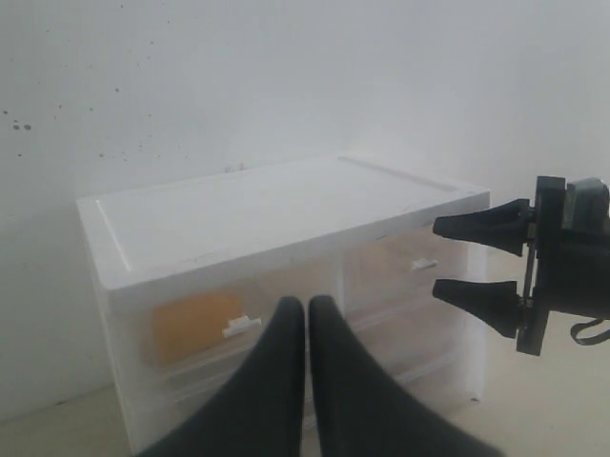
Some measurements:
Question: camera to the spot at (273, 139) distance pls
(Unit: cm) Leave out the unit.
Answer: 58.3

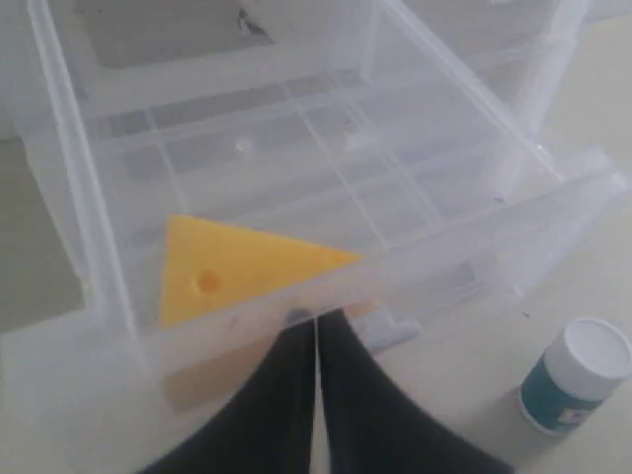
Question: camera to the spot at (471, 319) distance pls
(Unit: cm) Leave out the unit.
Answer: 34.9

